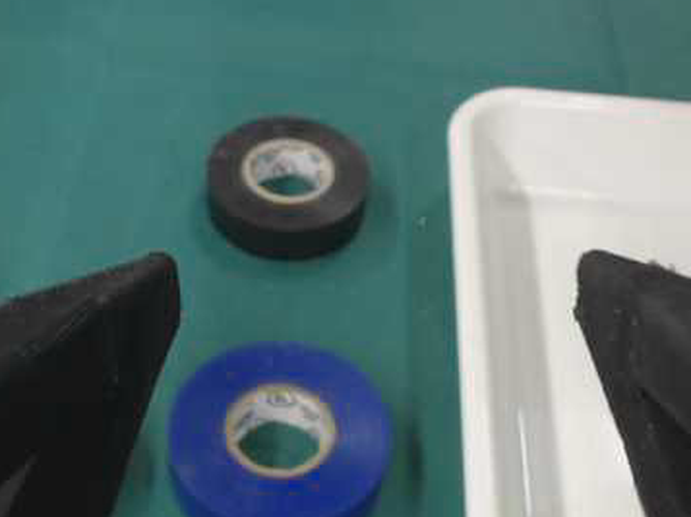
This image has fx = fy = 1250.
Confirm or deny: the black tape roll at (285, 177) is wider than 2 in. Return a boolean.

true

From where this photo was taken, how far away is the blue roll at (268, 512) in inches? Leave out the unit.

15.4

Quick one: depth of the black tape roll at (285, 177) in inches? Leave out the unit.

20.5

